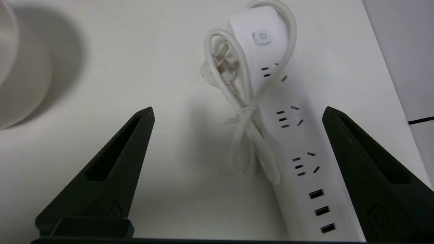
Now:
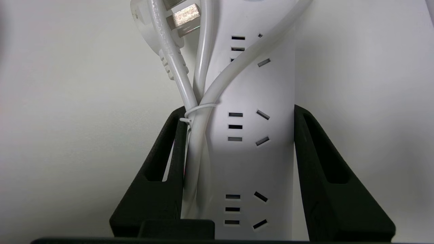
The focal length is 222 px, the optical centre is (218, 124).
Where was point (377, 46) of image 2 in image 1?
[349, 77]
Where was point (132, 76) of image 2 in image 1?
[172, 91]
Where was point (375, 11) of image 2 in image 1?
[347, 52]
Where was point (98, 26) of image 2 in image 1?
[148, 54]
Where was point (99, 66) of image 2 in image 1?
[148, 82]
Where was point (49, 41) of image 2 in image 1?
[112, 63]
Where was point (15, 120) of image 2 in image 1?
[84, 120]
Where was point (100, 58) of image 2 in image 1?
[149, 76]
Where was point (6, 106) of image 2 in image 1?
[78, 109]
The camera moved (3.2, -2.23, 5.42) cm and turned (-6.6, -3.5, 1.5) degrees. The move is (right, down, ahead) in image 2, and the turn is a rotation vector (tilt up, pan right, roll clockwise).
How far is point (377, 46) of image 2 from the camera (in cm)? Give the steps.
Same point in image 1: (349, 77)
Lens distortion: small
Without the rotation = (349, 77) rotated by (6.6, 3.5, -1.5) degrees = (371, 43)
Shift in x = 371 - 377 = -6 px, too small to triangulate
Depth by eye: about 20.6 cm
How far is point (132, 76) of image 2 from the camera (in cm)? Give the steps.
Same point in image 1: (172, 91)
Lens distortion: small
Without the rotation = (172, 91) rotated by (6.6, 3.5, -1.5) degrees = (184, 66)
Shift in x = 184 - 132 = 52 px
Pixels from centre = 184 - 218 = -34 px
Depth = (focal length * move right - pixels from centre * move ahead) / shift = (222 * 3.2 - (-34) * 5.42) / 52 = (710.4 - (-184.28)) / 52 = 894.68 / 52 = 17.2 cm
